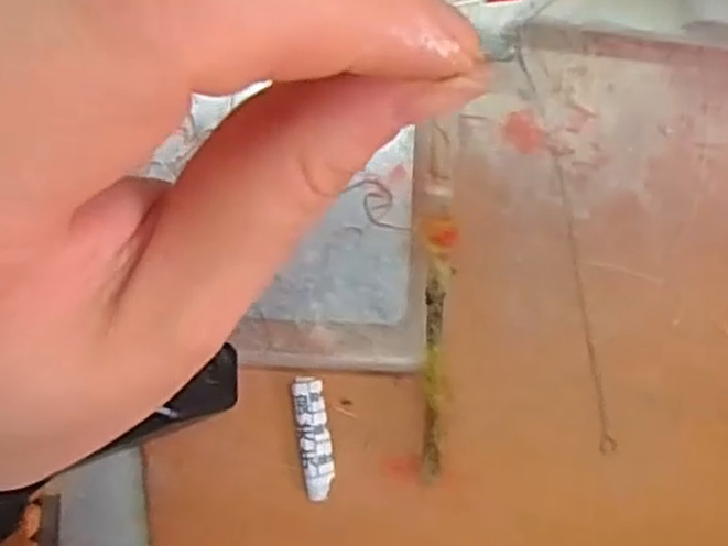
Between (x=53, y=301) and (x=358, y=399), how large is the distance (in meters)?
0.16

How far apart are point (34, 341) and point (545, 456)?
187mm

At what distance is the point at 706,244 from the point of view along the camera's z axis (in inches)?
10.15

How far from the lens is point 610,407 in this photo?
0.26m

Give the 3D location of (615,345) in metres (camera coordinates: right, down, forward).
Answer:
(0.074, 0.021, 0.259)

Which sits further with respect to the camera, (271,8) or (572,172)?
(572,172)

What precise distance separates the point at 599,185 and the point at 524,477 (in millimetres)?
89

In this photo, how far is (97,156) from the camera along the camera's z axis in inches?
3.32

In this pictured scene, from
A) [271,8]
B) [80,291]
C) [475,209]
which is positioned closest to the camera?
[271,8]

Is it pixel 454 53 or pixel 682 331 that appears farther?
pixel 682 331

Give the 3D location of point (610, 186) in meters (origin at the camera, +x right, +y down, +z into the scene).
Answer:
(0.072, -0.025, 0.255)

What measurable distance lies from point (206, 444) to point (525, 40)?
0.15 m

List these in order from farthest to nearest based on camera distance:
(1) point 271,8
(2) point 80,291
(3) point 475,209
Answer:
(3) point 475,209 > (2) point 80,291 > (1) point 271,8

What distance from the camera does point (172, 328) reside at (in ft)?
0.40

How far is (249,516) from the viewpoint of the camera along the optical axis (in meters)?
0.25

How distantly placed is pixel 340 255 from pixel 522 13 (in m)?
0.08

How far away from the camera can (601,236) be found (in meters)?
0.26

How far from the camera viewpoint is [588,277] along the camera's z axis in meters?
0.26

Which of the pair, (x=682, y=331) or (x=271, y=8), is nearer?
(x=271, y=8)

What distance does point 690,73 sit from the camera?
0.25 metres

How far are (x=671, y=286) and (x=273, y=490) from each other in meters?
0.13

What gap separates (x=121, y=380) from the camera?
121mm

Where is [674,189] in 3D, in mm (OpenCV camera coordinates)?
(91, -24, 257)
